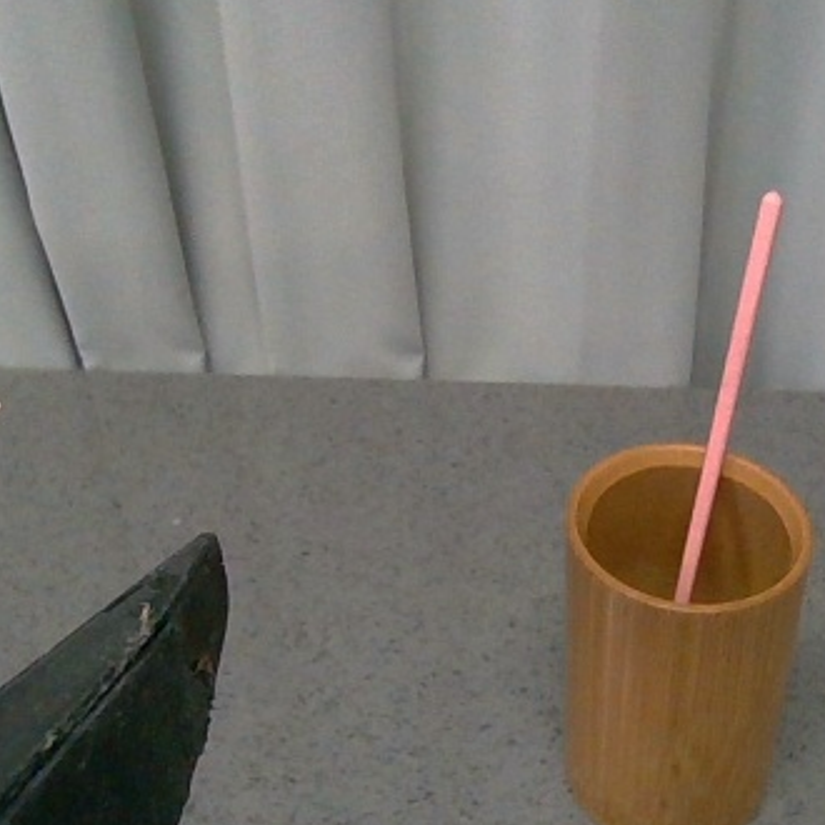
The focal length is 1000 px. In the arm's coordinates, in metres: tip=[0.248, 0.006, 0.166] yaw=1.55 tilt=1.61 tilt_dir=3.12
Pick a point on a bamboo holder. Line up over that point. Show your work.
Bamboo holder: at (673, 686)
Going straight down, the gripper lands: below the picture
Gap right in the picture ≈ 0.032 m
Gap up in the picture ≈ 0.150 m
Picture right, in the arm's axes = (cos(yaw), sin(yaw)) = (cos(1.55), sin(1.55)) = (0.021, 1.000)
Picture up, in the arm's axes = (-sin(yaw), cos(yaw)) = (-1.000, 0.021)
Move = gap right × picture right + gap up × picture up = 0.032 × (0.021, 1.000) + 0.150 × (-1.000, 0.021) = (-0.149, 0.035) m
Target = tip + move = (0.248, 0.006) + (-0.149, 0.035) = (0.099, 0.041) m
Distance to move = √((-0.149)² + 0.035²) = 0.153 m
Lined up already (within 0.02 m)? 0.153 ≥ 0.02, so no
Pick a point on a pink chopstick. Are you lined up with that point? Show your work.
Pink chopstick: at (768, 218)
Going straight down, the gripper lands: below the picture
Gap right in the picture ≈ 0.073 m
Gap up in the picture ≈ 0.249 m
Picture right, in the arm's axes = (cos(yaw), sin(yaw)) = (cos(1.55), sin(1.55)) = (0.021, 1.000)
Picture up, in the arm's axes = (-sin(yaw), cos(yaw)) = (-1.000, 0.021)
Move = gap right × picture right + gap up × picture up = 0.073 × (0.021, 1.000) + 0.249 × (-1.000, 0.021) = (-0.247, 0.078) m
Target = tip + move = (0.248, 0.006) + (-0.247, 0.078) = (0.001, 0.084) m
Distance to move = √((-0.247)² + 0.078²) = 0.259 m
Lined up (within 0.02 m)? 0.259 ≥ 0.02, so no
